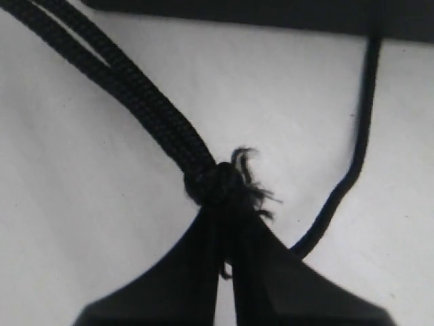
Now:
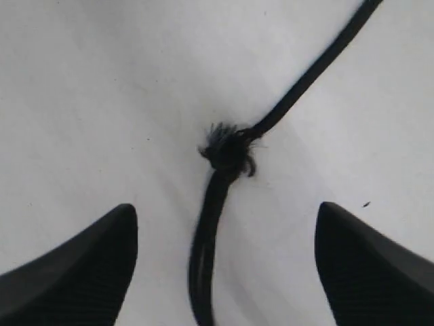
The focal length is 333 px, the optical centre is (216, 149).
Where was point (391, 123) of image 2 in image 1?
out of view
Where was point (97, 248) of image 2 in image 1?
on the gripper
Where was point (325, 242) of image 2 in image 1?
on the gripper
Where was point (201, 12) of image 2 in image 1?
[162, 236]
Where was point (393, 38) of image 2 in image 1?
[333, 262]
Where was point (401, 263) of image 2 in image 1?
on the gripper
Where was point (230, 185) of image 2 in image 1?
out of view
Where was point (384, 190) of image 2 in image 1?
out of view
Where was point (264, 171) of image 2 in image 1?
out of view
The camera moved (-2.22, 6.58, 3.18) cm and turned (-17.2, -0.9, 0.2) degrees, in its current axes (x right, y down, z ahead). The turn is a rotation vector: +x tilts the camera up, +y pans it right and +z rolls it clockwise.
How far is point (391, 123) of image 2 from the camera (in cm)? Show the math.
Match in image 1: out of view, so can't triangulate
Estimated depth: about 19.2 cm
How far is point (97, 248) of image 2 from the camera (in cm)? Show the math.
Match in image 1: it moves with the camera, so can't triangulate
Estimated depth: about 8.6 cm
